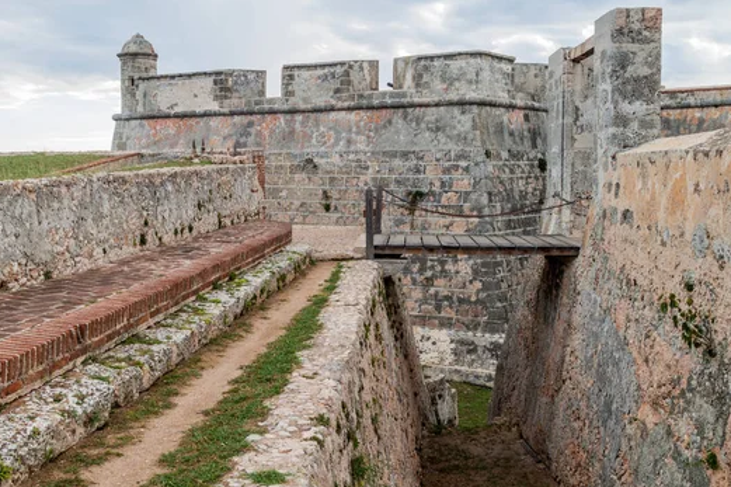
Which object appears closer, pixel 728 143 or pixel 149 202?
pixel 728 143

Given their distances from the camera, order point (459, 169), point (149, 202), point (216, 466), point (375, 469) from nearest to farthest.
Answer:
point (216, 466), point (375, 469), point (149, 202), point (459, 169)

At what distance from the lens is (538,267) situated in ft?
36.8

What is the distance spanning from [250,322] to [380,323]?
204 cm

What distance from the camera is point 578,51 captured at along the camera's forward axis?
10.4 meters

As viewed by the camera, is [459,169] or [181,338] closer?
[181,338]

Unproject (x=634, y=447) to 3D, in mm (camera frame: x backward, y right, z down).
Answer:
(-6408, 2372, 1792)

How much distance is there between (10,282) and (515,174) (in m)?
11.3

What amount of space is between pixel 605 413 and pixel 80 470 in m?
5.29

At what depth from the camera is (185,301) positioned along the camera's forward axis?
641cm

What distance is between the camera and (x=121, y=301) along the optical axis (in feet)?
17.1

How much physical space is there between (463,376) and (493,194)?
362cm

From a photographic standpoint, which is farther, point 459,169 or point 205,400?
point 459,169

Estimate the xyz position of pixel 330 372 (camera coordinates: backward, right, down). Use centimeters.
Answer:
(-517, -25, 92)

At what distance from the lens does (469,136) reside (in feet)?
47.4

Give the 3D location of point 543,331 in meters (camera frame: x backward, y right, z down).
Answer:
(-10.36, 2.54, 1.26)

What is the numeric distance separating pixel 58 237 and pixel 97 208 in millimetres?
714

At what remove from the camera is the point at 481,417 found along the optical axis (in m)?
12.7

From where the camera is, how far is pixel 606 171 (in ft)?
28.3

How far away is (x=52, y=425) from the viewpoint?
12.1 ft

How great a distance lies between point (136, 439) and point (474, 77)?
11.9 m

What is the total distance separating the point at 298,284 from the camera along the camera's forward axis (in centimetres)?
895

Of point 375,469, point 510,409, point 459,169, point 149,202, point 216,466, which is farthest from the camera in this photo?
point 459,169
